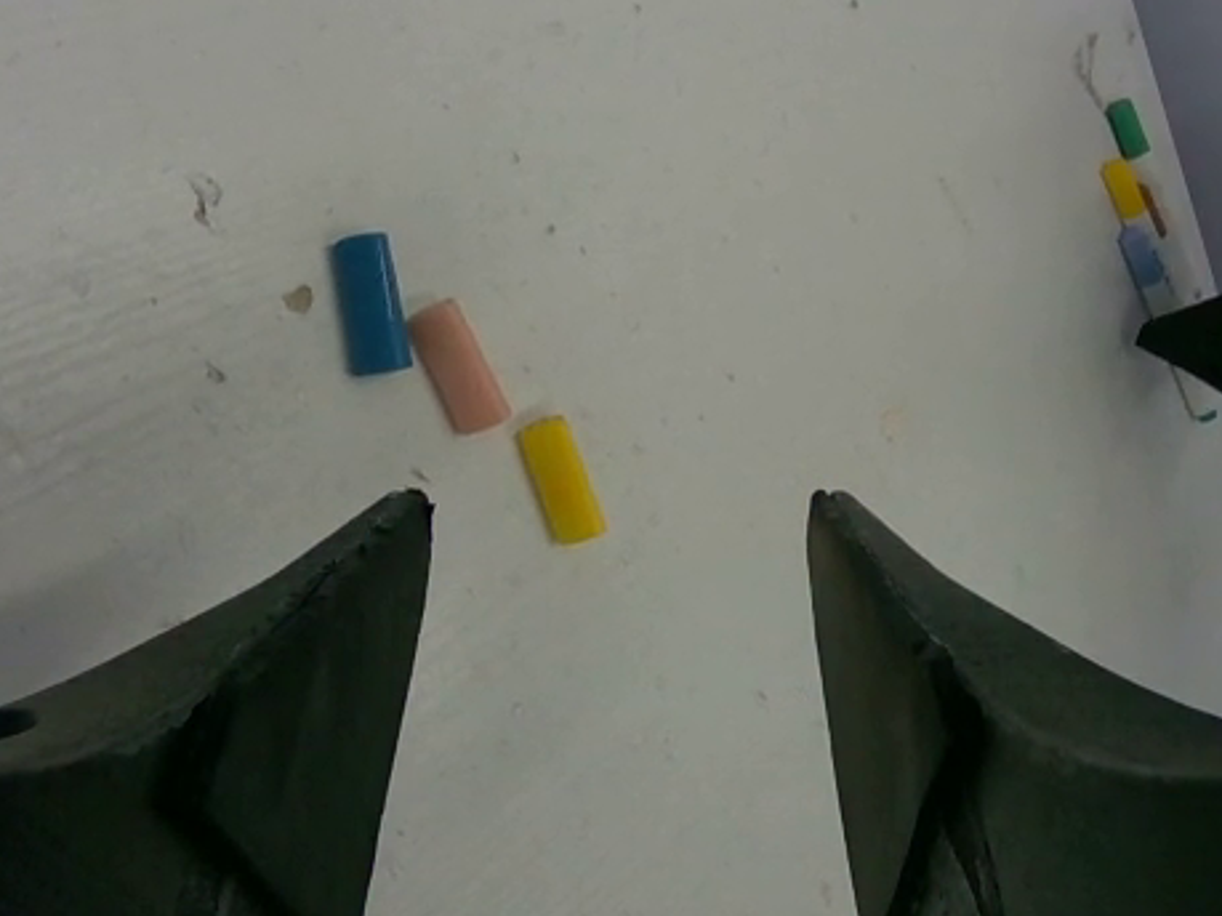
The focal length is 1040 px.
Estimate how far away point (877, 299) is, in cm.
37.0
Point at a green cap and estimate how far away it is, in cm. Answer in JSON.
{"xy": [1119, 113], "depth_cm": 53.7}
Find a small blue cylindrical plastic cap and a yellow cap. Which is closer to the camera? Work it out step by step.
Small blue cylindrical plastic cap: at (368, 296), depth ≈ 22.3 cm
Yellow cap: at (1119, 177), depth ≈ 52.1 cm
Compare the depths: 22.3 < 52.1
Closer: small blue cylindrical plastic cap
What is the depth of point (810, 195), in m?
0.351
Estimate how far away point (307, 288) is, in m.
0.221
